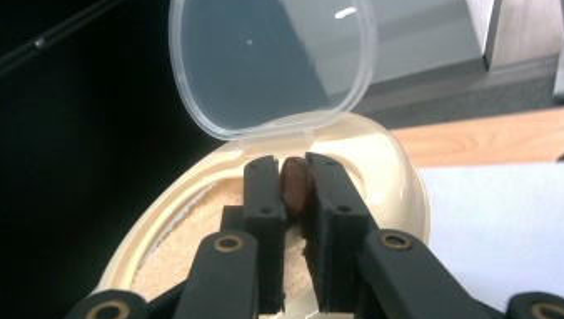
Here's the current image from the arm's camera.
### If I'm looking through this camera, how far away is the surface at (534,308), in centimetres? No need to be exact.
6 cm

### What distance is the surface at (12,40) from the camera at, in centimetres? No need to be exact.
98 cm

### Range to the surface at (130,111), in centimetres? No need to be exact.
124 cm

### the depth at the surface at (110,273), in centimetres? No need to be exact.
22 cm

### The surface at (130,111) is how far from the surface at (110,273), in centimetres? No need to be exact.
113 cm

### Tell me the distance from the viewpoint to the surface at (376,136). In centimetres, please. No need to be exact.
19 cm

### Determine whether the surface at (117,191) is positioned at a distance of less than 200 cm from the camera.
Yep

